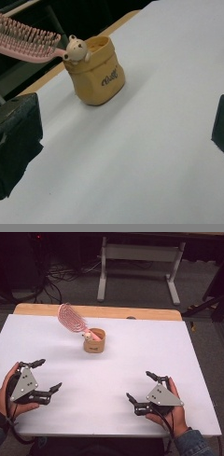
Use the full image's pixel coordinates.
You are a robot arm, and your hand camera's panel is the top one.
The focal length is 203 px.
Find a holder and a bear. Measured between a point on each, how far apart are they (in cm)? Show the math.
Holder: pixel (97, 70), depth: about 28.2 cm
Bear: pixel (76, 48), depth: about 25.2 cm
Difference in the image plane: about 3.2 cm
Depth difference = 28.2 - 25.2 = 3.0 cm
Straight-line distance = sqrt(difference in the image plane^2 + depth difference^2) = sqrt(3.2^2 + 3.0^2) = 4.4 cm
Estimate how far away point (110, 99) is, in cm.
31.7
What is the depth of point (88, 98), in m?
0.304
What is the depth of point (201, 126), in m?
0.220
